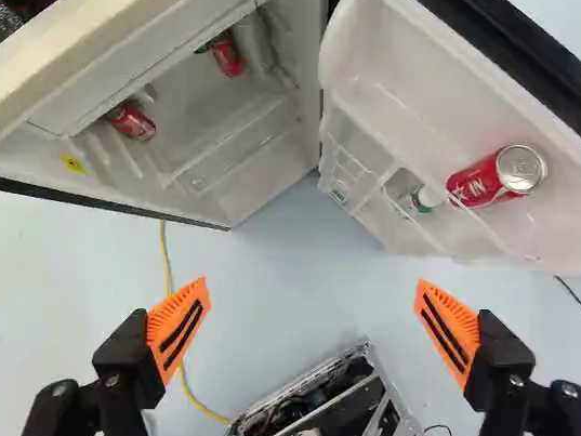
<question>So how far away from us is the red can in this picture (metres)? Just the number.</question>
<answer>0.293</answer>
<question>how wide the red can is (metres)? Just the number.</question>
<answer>0.050</answer>
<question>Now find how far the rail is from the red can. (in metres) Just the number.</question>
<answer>0.059</answer>
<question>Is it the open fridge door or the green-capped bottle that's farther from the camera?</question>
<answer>green-capped bottle</answer>
